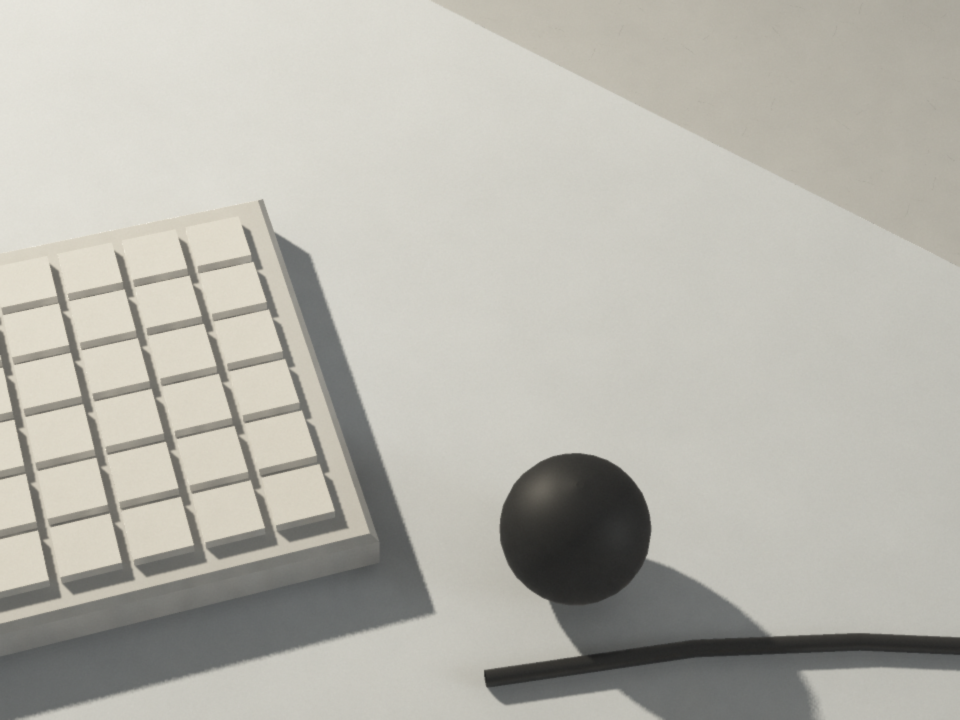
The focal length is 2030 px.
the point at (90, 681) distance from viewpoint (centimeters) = 52.3
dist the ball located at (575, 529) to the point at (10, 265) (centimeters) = 19.1
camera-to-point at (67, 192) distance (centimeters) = 63.2
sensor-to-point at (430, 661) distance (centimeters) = 52.9
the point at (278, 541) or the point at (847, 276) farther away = point at (847, 276)
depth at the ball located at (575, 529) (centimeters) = 51.3
